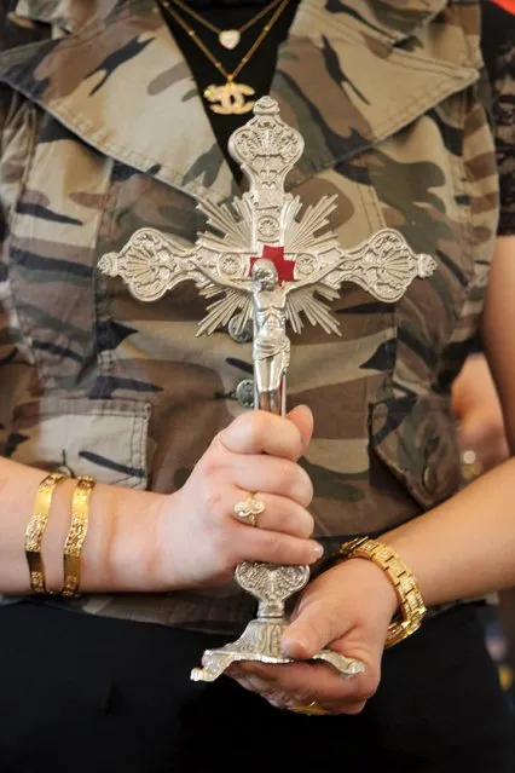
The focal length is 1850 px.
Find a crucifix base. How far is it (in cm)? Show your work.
Pixel: (264, 652)
Edge pixels: (204, 652), (362, 663)
Size in pixels = √((362 - 204)² + (663 - 652)²) = 158 px
True size ≈ 7.6 cm
Depth = focal length · true size / size in pixels = 1850 · 7.6 / 158 = 89.0 cm
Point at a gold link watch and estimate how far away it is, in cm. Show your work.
Pixel: (397, 580)
Edge pixels: (363, 537), (417, 628)
Size in pixels = √((417 - 363)² + (628 - 537)²) = 106 px
True size ≈ 5.5 cm
Depth = focal length · true size / size in pixels = 1850 · 5.5 / 106 = 96.0 cm
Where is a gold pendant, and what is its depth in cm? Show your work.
Pixel: (230, 98)
Edge pixels: (204, 96), (254, 101)
Size in pixels = √((254 - 204)² + (101 - 96)²) = 50 px
True size ≈ 2.8 cm
Depth = focal length · true size / size in pixels = 1850 · 2.8 / 50 = 103.6 cm
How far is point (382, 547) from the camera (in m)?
0.973
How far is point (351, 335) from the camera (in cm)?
101.5
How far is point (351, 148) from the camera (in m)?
1.027
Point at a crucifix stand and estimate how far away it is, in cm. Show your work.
Pixel: (273, 295)
Edge pixels: (268, 97), (268, 658)
Size in pixels = 658 - 97 = 561 px
True size ≈ 28.2 cm
Depth = focal length · true size / size in pixels = 1850 · 28.2 / 561 = 93.0 cm
